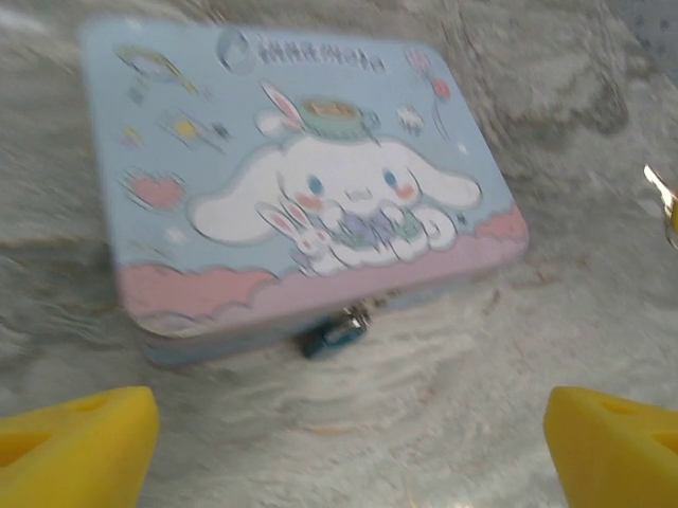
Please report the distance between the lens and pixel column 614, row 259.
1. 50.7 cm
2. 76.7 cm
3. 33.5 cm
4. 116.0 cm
3. 33.5 cm
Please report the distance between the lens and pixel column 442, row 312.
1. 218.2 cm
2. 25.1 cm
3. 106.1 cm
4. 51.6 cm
2. 25.1 cm
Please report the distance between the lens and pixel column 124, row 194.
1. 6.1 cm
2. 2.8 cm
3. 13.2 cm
3. 13.2 cm
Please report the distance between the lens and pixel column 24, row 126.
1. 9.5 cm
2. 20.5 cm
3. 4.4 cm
2. 20.5 cm
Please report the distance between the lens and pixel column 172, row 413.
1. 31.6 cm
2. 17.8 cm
2. 17.8 cm
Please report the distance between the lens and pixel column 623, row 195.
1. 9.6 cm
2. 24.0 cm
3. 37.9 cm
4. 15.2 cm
3. 37.9 cm
